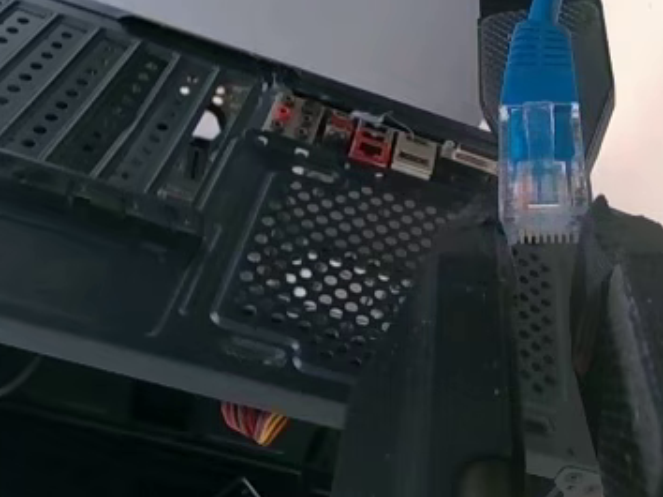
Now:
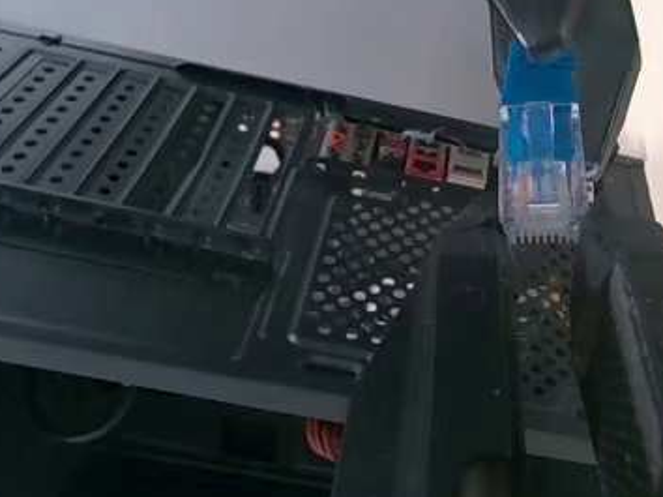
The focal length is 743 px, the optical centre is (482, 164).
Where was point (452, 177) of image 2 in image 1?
[396, 164]
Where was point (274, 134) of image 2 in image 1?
[217, 100]
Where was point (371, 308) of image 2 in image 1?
[300, 293]
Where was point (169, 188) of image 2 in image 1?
[99, 147]
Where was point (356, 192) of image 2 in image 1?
[297, 170]
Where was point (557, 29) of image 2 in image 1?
moved
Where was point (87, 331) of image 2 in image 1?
out of view
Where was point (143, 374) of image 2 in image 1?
[51, 342]
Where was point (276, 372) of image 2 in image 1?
[194, 351]
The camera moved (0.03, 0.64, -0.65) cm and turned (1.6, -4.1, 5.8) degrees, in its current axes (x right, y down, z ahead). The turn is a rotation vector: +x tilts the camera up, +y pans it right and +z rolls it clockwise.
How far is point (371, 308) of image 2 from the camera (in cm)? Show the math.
Match in image 1: (300, 293)
Lens distortion: small
Without the rotation = (300, 293) rotated by (-1.6, 4.1, -5.8) degrees = (369, 327)
Shift in y = 327 − 308 = 19 px
Pixels from centre = 327 − 164 = 163 px
Depth = (focal length × move down − pixels from centre × move ahead) ÷ shift = (743 × 0.64 − 163 × (-0.65)) ÷ 19 = (475.52 − (-105.95)) ÷ 19 = 581.47 ÷ 19 = 30.6 cm
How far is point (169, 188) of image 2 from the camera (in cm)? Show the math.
Match in image 1: (99, 147)
Lens distortion: small
Without the rotation = (99, 147) rotated by (-1.6, 4.1, -5.8) degrees = (165, 203)
Shift in y = 203 − 188 = 15 px
Pixels from centre = 203 − 164 = 39 px
Depth = (focal length × move down − pixels from centre × move ahead) ÷ shift = (743 × 0.64 − 39 × (-0.65)) ÷ 15 = (475.52 − (-25.35)) ÷ 15 = 500.87 ÷ 15 = 33.4 cm
